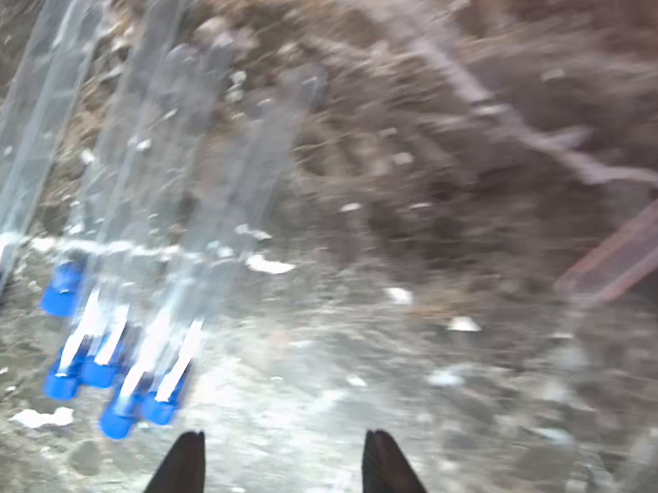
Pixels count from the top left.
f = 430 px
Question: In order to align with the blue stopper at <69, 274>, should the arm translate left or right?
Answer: Left.

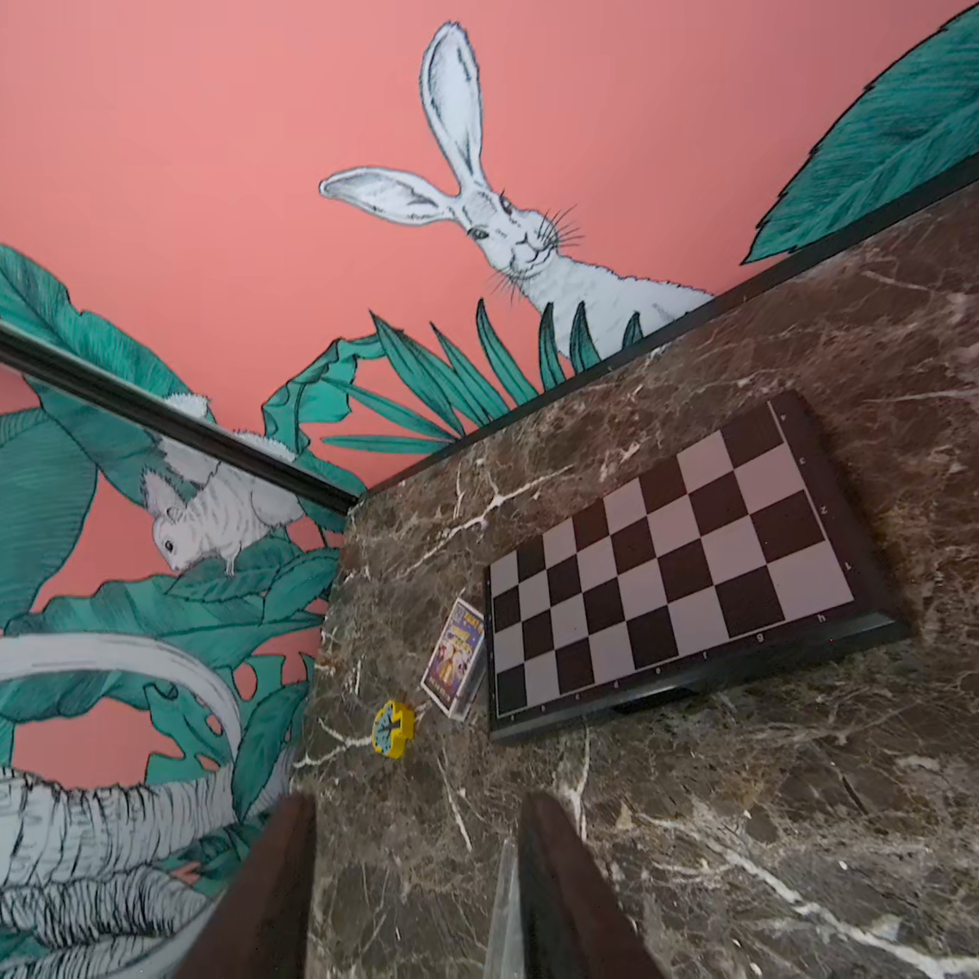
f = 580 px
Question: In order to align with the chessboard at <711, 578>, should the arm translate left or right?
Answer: Right.

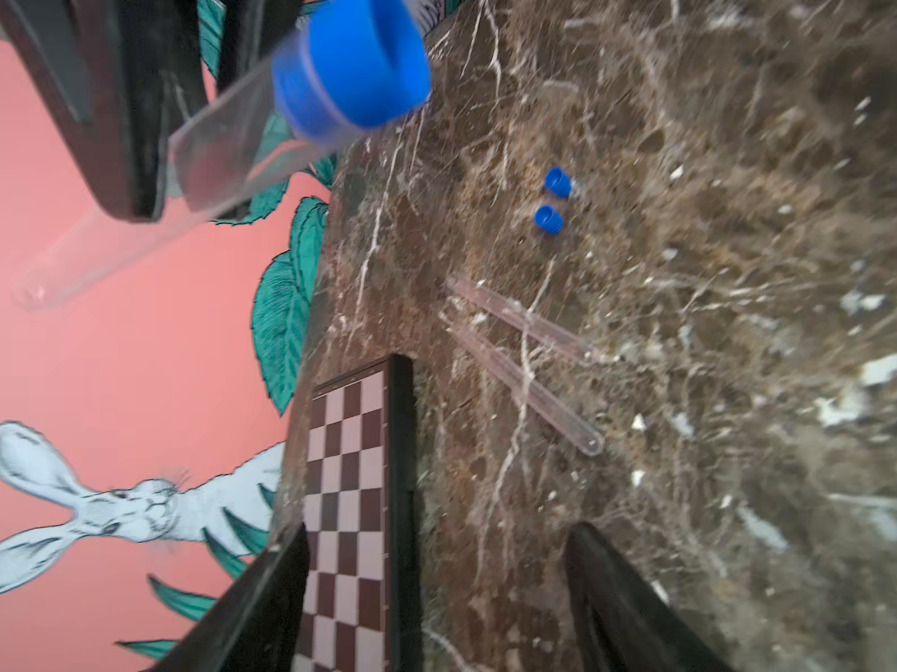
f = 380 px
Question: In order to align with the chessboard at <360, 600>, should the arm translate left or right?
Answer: Left.

